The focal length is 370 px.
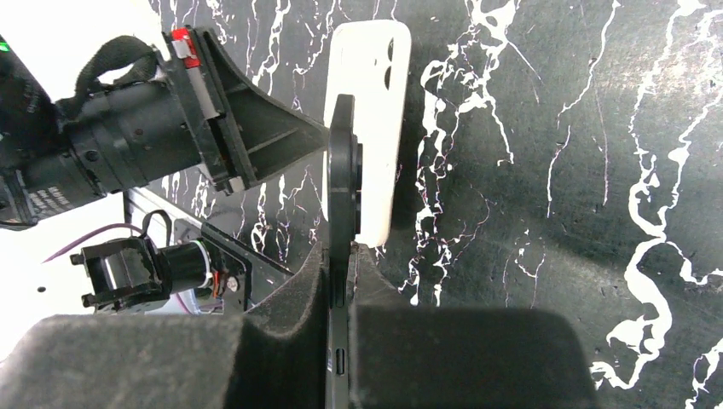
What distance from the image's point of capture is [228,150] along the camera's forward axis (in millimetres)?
230

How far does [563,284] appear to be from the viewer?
219 millimetres

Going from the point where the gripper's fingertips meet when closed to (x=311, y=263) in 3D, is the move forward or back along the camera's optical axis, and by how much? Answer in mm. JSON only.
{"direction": "back", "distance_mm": 32}

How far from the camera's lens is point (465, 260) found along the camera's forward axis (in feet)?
0.850

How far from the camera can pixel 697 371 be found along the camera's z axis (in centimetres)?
18.3

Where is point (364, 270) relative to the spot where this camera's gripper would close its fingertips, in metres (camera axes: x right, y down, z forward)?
(0.009, 0.001, -0.039)

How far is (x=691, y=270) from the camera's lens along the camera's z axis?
180 mm

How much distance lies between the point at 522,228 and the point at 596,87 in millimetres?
89

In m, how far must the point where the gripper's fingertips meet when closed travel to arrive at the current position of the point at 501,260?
0.136

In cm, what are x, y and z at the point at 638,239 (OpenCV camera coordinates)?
(14.5, 1.6, 19.2)

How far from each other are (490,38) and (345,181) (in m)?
0.175

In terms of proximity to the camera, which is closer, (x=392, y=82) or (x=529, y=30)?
(x=529, y=30)

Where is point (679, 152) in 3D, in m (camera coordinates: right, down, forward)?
(0.154, -0.027, 0.177)

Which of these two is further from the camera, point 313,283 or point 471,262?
point 471,262

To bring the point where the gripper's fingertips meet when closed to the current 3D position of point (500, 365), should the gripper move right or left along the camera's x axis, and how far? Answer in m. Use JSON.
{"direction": "right", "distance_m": 0.020}

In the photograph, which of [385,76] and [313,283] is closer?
[313,283]

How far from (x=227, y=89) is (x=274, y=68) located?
0.519ft

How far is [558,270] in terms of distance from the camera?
0.220m

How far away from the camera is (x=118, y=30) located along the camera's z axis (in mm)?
598

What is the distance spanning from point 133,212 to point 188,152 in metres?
0.576

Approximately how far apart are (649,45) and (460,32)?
0.104 meters

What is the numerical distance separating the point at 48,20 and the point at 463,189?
2.164 feet

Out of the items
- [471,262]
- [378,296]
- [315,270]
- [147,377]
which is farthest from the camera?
[471,262]

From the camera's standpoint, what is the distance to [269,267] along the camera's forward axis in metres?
0.421

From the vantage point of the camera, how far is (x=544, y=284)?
8.90 inches

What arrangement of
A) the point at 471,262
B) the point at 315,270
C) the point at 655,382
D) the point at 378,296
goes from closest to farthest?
the point at 378,296, the point at 315,270, the point at 655,382, the point at 471,262

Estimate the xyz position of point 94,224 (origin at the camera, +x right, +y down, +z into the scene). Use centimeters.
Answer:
(-48.8, 3.0, 66.7)
